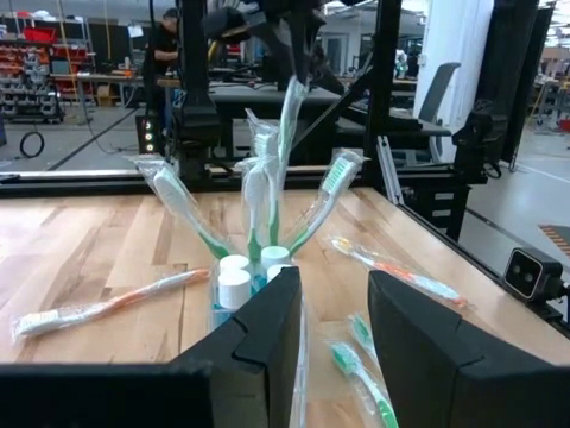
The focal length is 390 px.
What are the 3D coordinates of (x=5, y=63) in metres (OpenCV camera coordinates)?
(-2.742, -1.474, 3.865)

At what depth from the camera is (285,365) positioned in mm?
77

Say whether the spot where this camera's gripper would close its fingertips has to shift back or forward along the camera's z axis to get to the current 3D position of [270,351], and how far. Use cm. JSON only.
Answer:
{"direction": "back", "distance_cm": 4.6}

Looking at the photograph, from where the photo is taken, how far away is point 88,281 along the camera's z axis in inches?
17.74

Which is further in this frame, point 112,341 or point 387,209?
point 387,209

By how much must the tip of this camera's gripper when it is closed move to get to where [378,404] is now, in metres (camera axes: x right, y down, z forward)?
(0.057, 0.127, 0.182)

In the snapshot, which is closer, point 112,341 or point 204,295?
point 112,341

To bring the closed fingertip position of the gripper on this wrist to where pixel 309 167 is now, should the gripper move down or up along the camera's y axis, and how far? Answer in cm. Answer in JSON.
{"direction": "up", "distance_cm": 12.3}

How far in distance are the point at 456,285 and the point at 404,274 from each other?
0.063 meters

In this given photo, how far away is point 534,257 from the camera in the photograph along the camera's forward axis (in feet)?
1.324

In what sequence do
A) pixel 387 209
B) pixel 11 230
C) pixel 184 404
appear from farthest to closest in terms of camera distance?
pixel 387 209, pixel 11 230, pixel 184 404

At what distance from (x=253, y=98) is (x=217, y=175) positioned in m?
0.400

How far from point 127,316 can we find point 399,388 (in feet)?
1.204

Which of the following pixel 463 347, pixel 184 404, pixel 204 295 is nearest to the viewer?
pixel 184 404

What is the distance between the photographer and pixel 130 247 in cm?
52.7

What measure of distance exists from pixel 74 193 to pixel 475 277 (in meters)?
0.669

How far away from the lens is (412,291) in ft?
0.286

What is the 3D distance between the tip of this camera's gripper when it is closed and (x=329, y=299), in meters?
0.329

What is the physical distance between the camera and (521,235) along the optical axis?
8.219 ft

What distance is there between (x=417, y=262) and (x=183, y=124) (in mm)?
451

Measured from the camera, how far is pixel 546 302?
41.4 cm

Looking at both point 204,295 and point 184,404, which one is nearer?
point 184,404

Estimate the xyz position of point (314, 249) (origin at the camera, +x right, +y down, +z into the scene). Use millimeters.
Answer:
(41, 49, 537)

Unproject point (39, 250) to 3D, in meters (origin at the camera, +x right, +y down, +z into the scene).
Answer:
(-0.321, 0.048, 0.513)

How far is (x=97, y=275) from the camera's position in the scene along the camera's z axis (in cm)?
46.2

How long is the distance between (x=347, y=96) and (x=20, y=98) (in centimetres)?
437.3

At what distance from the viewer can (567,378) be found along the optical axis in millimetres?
36
